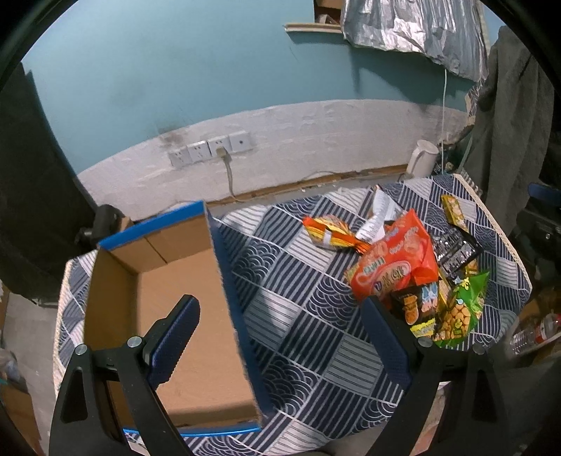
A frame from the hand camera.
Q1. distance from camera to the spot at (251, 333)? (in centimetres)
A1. 28.9 centimetres

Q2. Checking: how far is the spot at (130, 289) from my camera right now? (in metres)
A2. 0.340 metres

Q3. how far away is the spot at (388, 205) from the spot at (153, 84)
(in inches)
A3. 31.1 inches

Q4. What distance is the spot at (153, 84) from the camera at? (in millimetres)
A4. 500 millimetres

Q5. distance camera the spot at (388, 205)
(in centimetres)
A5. 35.2 centimetres

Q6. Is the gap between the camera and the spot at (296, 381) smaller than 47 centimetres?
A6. yep

